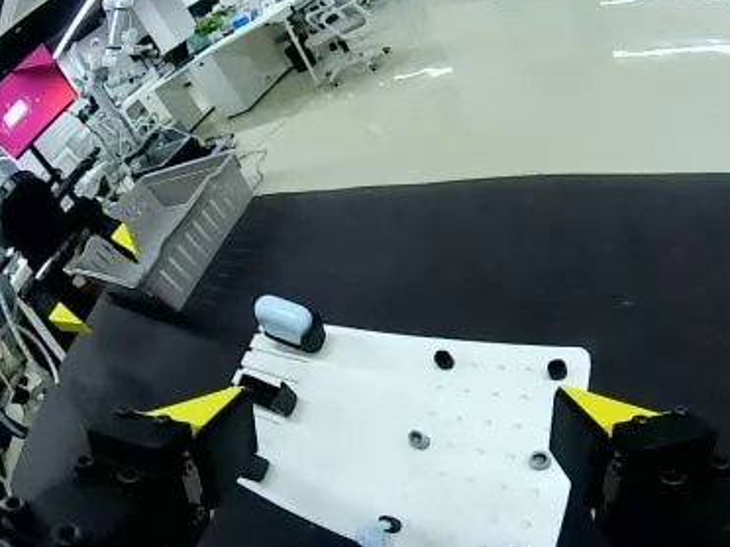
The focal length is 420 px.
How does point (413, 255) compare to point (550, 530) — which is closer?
point (550, 530)

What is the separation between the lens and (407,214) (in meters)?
0.420

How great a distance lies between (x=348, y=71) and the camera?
3.128 meters

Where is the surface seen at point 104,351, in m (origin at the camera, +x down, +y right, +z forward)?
(0.123, -0.398, 0.535)

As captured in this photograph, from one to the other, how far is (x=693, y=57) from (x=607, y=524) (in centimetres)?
240.0

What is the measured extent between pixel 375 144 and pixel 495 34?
4.413 ft

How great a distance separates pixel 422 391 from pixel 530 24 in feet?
9.757

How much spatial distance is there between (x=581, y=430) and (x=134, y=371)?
527mm

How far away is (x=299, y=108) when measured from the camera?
9.833ft

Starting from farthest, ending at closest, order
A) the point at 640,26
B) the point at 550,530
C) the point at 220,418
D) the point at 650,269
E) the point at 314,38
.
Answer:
the point at 314,38, the point at 640,26, the point at 650,269, the point at 550,530, the point at 220,418

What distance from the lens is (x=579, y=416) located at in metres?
0.083

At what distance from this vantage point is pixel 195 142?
2.030 meters

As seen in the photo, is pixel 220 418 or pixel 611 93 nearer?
pixel 220 418

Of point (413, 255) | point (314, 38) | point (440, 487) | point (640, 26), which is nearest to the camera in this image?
point (440, 487)

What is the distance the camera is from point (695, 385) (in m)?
0.192

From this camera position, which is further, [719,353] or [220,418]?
[719,353]

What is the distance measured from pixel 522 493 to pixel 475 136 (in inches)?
70.21

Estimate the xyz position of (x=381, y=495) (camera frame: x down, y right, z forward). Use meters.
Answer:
(0.147, 0.007, 0.247)

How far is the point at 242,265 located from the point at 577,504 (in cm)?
43.4

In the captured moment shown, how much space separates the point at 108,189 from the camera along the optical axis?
2.012 meters

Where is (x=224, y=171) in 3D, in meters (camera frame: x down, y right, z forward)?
(-0.138, -0.198, 0.544)

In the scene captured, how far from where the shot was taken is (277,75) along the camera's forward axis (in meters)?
3.812

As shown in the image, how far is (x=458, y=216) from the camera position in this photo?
15.14 inches
